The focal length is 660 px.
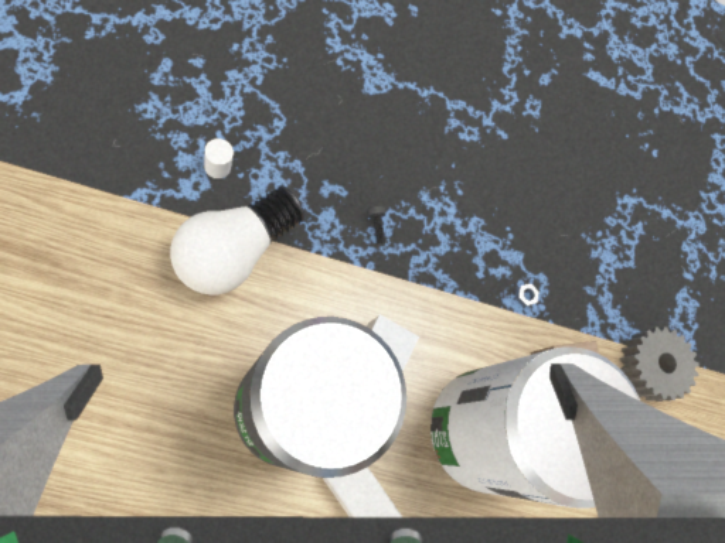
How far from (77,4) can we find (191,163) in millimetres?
125

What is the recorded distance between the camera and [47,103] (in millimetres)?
393

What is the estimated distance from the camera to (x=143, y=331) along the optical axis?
1.226 ft

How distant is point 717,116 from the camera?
0.519m

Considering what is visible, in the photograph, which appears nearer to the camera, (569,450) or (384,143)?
(569,450)

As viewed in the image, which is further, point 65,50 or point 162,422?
point 65,50

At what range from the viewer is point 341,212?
421 millimetres

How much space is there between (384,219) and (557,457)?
0.190m

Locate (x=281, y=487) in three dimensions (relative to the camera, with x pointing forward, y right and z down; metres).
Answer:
(0.371, -0.046, 0.122)

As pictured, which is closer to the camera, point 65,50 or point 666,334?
point 65,50

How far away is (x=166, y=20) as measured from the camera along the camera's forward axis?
425 millimetres

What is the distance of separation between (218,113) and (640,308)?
0.315 metres

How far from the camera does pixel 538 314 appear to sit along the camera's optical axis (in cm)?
43.8

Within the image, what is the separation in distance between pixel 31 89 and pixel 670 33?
0.473 metres

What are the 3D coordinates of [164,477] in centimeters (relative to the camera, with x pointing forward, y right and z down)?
(35.8, -10.7, 11.2)

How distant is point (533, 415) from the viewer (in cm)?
30.0

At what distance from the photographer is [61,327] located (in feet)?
1.193
